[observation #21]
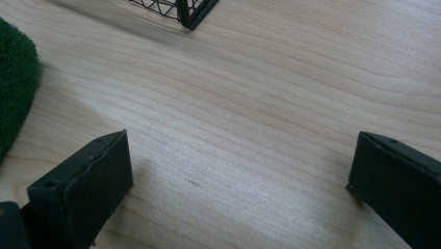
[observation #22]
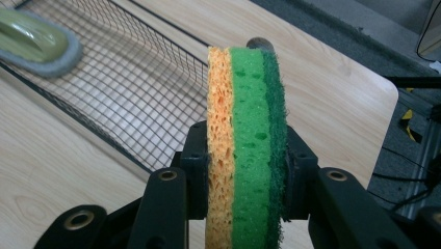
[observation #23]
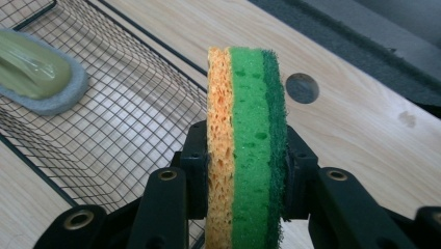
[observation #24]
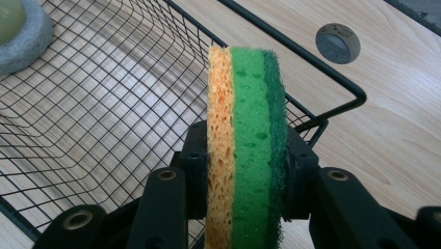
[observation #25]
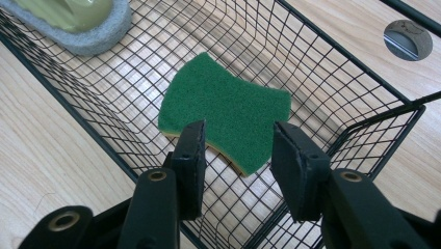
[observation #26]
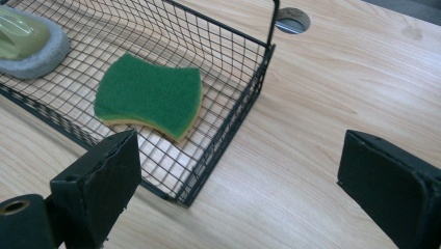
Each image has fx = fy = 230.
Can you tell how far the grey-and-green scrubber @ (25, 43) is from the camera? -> approximately 24.0 centimeters
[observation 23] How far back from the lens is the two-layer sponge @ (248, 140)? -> approximately 7.5 centimeters
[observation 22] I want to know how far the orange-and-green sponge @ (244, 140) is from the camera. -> approximately 7.5 centimeters
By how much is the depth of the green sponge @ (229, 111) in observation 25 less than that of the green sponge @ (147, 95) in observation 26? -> 4.0 centimeters
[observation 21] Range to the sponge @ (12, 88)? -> approximately 10.3 centimeters
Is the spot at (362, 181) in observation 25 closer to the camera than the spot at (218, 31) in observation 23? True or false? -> true
